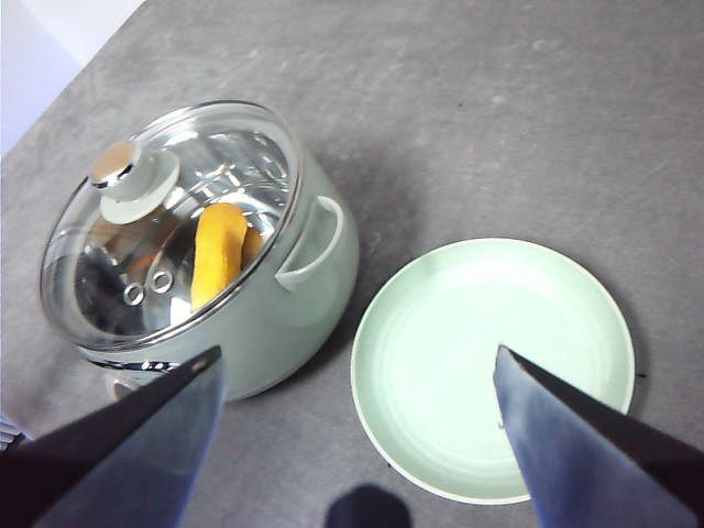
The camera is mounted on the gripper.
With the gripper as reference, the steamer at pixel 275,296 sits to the left.
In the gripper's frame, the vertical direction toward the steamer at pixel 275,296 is down.
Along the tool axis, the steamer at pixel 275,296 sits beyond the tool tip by 20.5cm.
